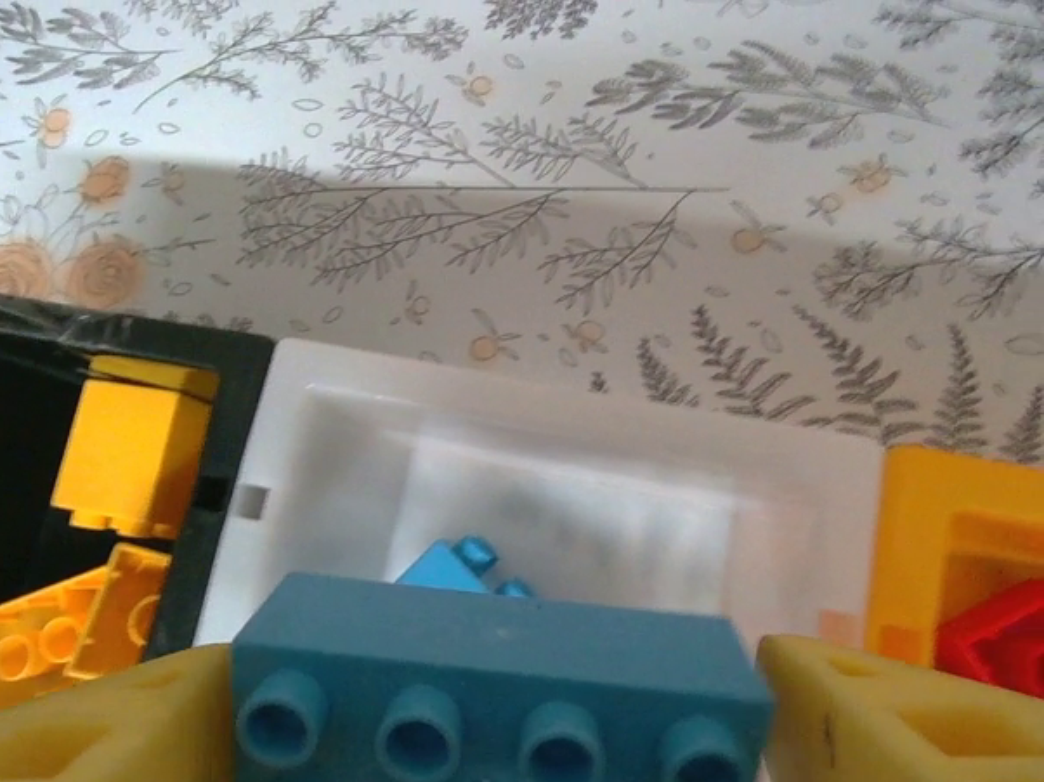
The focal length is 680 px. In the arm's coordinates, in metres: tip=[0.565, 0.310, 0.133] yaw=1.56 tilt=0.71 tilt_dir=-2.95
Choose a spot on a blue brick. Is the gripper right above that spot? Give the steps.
Blue brick: at (394, 704)
Spot straight below the gripper: (502, 671)
Offset right in the picture ≈ -0.009 m
Offset up in the picture ≈ -0.001 m
Picture right, in the arm's axes = (cos(yaw), sin(yaw)) = (cos(1.56), sin(1.56)) = (0.011, 1.000)
Picture up, in the arm's axes = (-sin(yaw), cos(yaw)) = (-1.000, 0.011)
Move = offset right × picture right + offset up × picture up = -0.009 × (0.011, 1.000) + (-0.001) × (-1.000, 0.011) = (0.001, -0.009) m
Goal = tip + move = (0.565, 0.310) + (0.001, -0.009) = (0.566, 0.301) m
Distance to move = √(0.001² + (-0.009)²) = 0.009 m
Lined up (within 0.02 m)? 0.009 < 0.02, so yes
